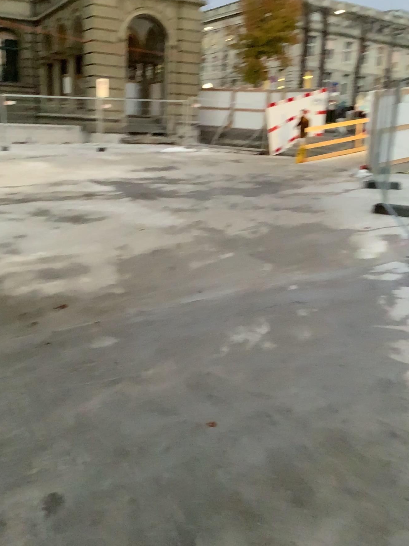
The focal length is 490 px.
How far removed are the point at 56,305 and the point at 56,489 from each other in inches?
82.9

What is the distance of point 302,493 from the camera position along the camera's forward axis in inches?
80.1

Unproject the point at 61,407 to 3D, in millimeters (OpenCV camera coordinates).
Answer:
(-750, 705, 2599)

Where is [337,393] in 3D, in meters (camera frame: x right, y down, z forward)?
(0.74, 0.67, 2.77)

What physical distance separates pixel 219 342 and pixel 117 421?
42.4 inches

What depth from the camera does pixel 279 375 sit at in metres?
2.97

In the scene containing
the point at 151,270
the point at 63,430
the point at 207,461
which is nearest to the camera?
the point at 207,461

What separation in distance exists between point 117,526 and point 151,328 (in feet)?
5.89

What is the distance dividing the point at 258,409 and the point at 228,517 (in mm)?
750

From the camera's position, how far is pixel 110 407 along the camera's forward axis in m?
2.61

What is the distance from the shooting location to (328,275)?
15.7 feet

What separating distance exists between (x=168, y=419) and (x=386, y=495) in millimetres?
1052

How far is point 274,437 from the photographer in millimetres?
2385

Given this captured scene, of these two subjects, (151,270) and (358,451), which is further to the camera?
(151,270)

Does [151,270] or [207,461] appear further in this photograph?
[151,270]

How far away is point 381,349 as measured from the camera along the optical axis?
3.31 metres

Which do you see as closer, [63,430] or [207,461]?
[207,461]

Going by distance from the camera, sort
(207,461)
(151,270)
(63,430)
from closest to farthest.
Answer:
(207,461) → (63,430) → (151,270)

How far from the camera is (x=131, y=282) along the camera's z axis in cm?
455

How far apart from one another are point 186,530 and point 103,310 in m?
2.27

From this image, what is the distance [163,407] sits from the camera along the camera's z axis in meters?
2.62

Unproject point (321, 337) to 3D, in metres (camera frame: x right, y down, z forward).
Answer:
(0.82, 0.45, 3.47)

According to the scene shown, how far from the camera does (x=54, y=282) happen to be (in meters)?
4.49
